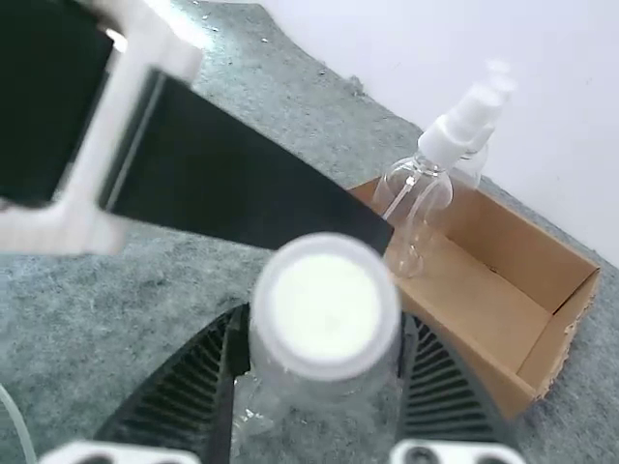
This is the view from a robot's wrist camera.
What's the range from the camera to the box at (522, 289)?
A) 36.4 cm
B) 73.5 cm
A)
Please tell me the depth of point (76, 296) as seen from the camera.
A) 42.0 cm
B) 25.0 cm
B)
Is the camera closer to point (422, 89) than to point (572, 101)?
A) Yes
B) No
B)
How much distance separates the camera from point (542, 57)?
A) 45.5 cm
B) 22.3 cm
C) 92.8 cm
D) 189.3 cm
A)
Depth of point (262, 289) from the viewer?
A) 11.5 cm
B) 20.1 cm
A)
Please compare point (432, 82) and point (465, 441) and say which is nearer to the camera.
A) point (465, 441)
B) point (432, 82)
A)
